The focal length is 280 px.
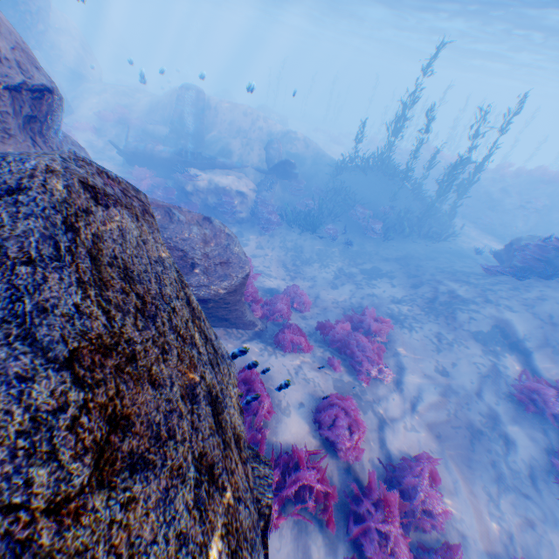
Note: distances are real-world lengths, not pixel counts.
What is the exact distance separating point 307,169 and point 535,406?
16755 mm

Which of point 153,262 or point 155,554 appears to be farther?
point 153,262

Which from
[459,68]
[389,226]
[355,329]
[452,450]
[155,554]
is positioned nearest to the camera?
[155,554]

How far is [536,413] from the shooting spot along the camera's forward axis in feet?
23.4

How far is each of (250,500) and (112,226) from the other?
1.92 m

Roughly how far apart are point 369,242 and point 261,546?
15.3 metres

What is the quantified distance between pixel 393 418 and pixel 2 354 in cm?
779

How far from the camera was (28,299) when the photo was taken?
3.76 ft

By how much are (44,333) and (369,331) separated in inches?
365

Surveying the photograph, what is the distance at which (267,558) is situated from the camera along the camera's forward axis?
1716 mm

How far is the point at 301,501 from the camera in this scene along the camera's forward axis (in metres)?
4.51

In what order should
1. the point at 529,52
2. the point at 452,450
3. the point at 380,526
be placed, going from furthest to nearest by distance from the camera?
the point at 529,52 → the point at 452,450 → the point at 380,526

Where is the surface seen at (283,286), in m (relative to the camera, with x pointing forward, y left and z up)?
(12.30, -0.17, -0.33)

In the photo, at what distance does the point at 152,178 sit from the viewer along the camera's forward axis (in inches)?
639

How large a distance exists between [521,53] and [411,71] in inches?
2028

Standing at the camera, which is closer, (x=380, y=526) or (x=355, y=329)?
(x=380, y=526)

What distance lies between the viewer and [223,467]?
1.66 metres

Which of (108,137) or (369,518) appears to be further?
(108,137)

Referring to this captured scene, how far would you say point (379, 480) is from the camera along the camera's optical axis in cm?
518

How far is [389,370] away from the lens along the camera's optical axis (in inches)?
300

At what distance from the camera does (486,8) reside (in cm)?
2050

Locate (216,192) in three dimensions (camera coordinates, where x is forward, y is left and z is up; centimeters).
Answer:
(1531, 347, 476)

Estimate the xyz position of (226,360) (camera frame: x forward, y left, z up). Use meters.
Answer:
(2.37, 0.45, -0.68)
